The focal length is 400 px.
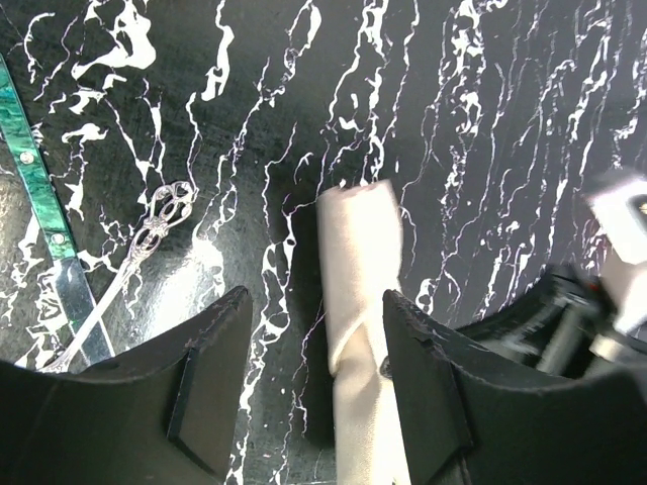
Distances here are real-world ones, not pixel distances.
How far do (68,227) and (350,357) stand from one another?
203 millimetres

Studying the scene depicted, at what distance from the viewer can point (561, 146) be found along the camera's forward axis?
0.476 metres

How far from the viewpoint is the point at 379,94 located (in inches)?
13.10

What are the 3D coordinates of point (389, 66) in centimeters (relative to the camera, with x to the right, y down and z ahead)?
(5.5, -15.4, 33.5)

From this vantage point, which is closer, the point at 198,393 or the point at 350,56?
the point at 198,393

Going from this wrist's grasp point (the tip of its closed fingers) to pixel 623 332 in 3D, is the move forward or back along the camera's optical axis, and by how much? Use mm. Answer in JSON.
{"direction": "forward", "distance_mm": 35}

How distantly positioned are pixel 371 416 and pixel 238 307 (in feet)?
0.640

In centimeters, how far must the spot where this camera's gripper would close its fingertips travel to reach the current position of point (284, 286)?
16.2

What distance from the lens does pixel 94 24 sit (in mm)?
227

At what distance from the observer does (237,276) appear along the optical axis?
0.288 metres

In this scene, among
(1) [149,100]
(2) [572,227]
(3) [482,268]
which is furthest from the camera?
(2) [572,227]

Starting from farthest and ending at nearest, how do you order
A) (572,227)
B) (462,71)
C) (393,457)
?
(572,227) → (462,71) → (393,457)

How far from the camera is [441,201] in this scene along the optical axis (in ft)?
1.259

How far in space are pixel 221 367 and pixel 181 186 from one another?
188mm

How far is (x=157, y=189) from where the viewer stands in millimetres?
253

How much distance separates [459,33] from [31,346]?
0.422m

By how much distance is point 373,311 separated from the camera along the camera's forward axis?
0.284 meters

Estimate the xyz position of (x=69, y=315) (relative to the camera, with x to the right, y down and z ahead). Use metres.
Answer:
(-0.155, 0.042, 0.237)

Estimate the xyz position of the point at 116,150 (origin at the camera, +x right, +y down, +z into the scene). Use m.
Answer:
(-0.128, -0.059, 0.240)

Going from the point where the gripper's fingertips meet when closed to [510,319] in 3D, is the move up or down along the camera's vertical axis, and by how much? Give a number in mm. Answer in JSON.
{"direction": "down", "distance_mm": 22}

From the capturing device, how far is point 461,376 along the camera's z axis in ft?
0.232

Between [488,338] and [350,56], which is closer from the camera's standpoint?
[488,338]

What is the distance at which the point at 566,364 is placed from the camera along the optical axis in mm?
198

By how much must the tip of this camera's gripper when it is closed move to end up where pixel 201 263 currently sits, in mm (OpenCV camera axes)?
(-84, -7, 124)

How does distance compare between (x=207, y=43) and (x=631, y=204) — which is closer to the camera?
(x=631, y=204)

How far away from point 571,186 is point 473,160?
0.190m
